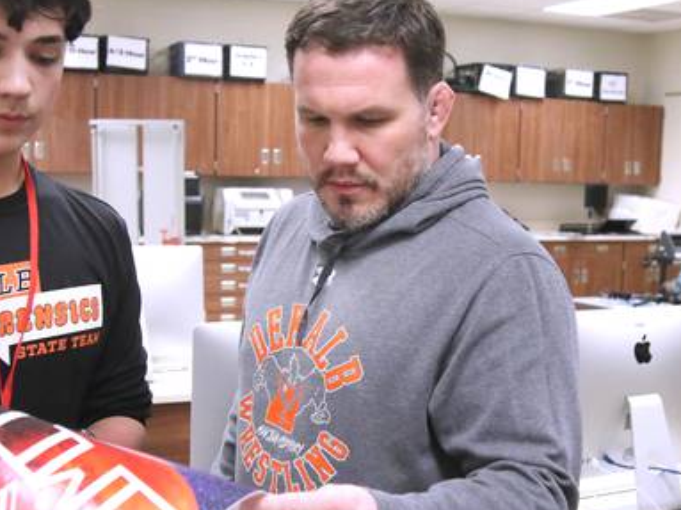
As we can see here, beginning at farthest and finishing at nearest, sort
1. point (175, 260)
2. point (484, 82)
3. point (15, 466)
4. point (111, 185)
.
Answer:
point (484, 82) → point (111, 185) → point (175, 260) → point (15, 466)

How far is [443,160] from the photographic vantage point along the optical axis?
1.23 metres

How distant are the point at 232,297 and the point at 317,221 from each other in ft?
20.8

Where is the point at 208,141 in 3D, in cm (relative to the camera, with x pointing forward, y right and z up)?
(809, -105, 91)

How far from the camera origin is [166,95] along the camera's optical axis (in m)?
7.89

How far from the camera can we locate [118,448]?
771 millimetres

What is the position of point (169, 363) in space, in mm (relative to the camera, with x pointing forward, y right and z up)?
(3450, -590, -377)

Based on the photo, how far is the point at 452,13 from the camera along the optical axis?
30.0 feet

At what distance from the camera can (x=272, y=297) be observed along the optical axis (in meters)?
1.31

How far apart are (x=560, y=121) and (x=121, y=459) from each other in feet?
29.5

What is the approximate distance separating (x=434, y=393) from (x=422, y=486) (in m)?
0.11

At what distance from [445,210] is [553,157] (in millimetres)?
8436

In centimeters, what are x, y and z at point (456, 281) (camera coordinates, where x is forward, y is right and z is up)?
(111, 13, -3)

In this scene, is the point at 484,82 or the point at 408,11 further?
the point at 484,82

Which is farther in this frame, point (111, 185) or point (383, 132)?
point (111, 185)

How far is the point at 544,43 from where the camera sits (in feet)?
32.1

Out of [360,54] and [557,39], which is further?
[557,39]

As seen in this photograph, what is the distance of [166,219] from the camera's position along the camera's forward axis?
279 inches

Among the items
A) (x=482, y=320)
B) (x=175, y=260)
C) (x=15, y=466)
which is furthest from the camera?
(x=175, y=260)

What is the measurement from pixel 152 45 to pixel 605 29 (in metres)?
4.47

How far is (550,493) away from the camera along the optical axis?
39.3 inches

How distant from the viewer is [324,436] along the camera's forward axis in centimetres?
114

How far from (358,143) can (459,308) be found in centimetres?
23
